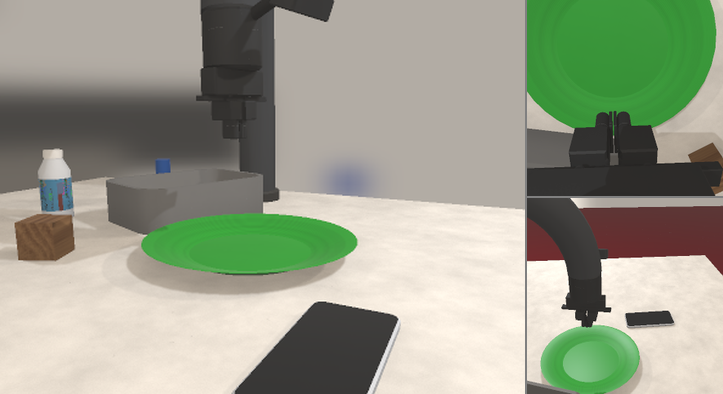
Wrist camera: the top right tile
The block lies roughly 242 mm from the fingertips.
